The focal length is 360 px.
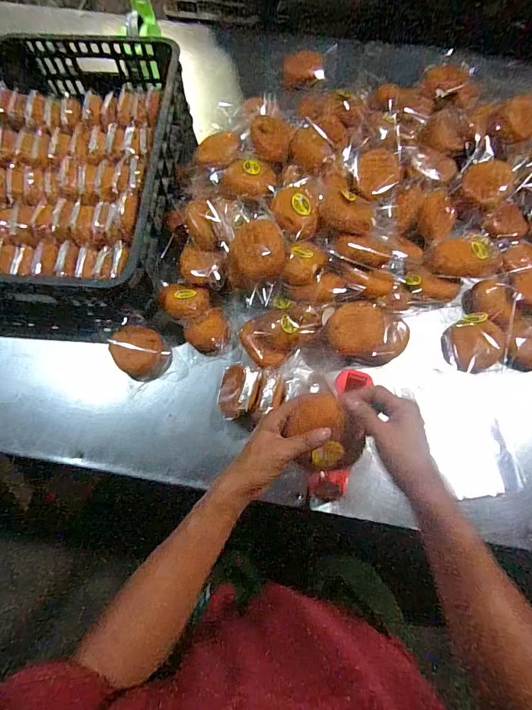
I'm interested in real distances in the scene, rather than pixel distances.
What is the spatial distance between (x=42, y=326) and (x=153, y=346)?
0.24 m

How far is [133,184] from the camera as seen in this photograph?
0.71 m

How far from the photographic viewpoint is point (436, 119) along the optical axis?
2.739 feet

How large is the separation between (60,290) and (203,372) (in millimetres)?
307

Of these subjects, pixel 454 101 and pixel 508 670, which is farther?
pixel 454 101

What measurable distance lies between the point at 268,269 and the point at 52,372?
476 millimetres

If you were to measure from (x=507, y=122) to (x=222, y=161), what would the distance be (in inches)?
23.43

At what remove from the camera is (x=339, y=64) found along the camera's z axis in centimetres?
98.3

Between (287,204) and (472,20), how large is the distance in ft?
2.87

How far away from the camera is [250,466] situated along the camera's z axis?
0.40 metres

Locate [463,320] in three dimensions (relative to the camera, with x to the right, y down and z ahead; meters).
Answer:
(0.388, -0.068, 0.711)

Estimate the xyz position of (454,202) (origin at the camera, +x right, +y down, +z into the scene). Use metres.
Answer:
(0.398, -0.321, 0.761)

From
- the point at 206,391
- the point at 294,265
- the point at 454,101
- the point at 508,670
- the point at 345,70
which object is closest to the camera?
the point at 508,670

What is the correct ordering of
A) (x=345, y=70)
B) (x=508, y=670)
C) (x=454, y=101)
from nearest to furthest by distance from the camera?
1. (x=508, y=670)
2. (x=454, y=101)
3. (x=345, y=70)

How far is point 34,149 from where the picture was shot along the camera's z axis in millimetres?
762

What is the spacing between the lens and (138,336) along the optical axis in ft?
2.27

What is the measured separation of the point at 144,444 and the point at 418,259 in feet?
2.08

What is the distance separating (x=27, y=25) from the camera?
1.09 meters

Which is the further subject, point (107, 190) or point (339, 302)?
point (107, 190)

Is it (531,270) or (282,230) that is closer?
(282,230)

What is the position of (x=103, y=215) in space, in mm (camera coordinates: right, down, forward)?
(-316, -270, 701)

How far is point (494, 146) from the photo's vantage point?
0.76 meters

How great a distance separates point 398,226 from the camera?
0.73 metres
